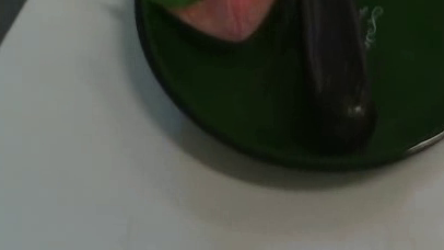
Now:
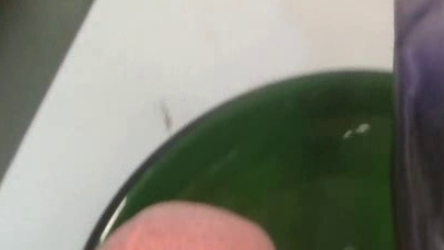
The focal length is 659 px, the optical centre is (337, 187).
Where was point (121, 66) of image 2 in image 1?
out of view
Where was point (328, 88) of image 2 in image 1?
out of view
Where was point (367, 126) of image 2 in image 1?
out of view
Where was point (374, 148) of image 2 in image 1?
out of view
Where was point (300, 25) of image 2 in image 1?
out of view
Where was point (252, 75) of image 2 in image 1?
out of view
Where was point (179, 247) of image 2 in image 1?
out of view
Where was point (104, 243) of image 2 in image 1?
out of view
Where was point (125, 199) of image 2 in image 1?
out of view
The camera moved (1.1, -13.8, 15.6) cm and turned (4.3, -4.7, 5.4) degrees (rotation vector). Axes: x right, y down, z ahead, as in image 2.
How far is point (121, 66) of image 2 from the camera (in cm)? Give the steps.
Match in image 1: out of view, so can't triangulate
Estimated depth: about 33.7 cm
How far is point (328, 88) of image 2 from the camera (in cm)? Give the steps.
Match in image 1: out of view, so can't triangulate
Estimated depth: about 29.9 cm
